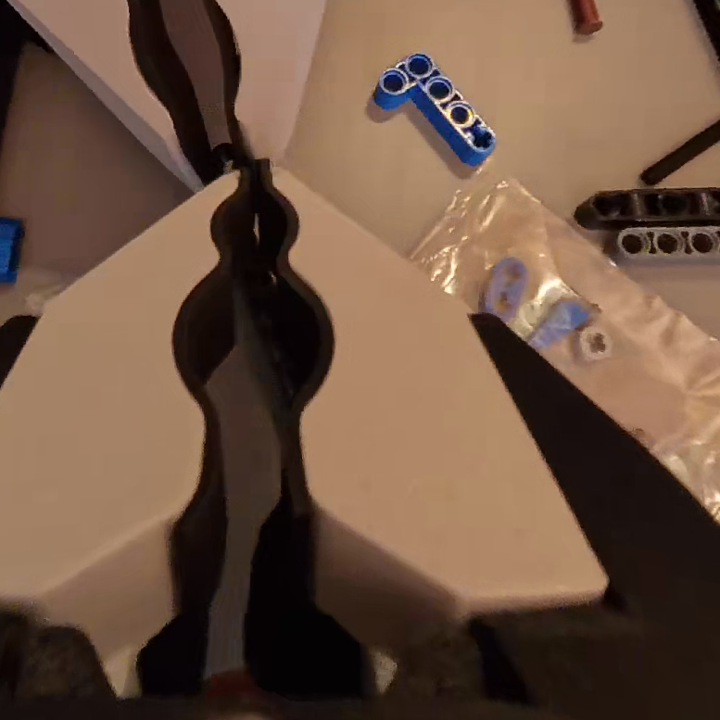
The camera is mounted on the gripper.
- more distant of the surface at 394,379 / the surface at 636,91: The surface at 636,91
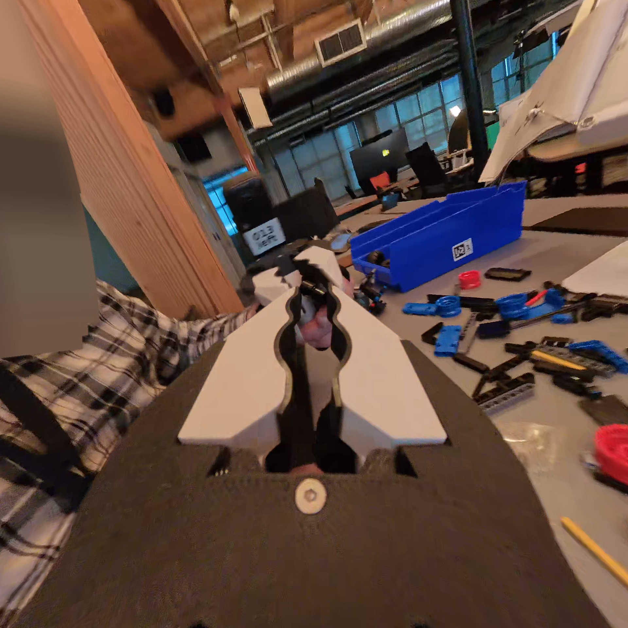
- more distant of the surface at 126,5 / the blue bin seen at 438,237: The surface at 126,5
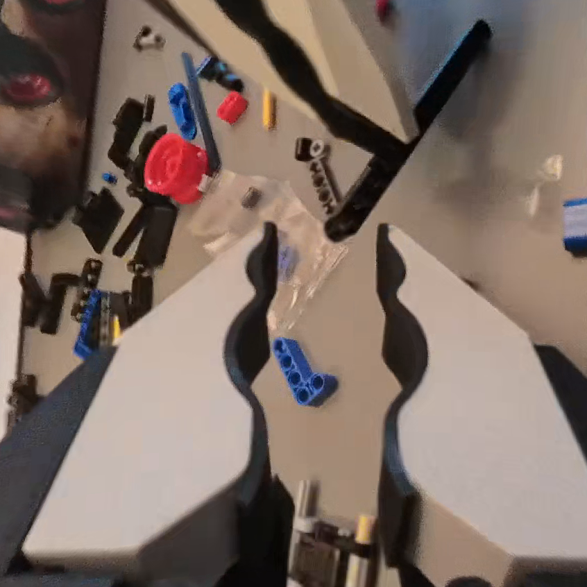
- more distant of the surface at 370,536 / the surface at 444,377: The surface at 370,536
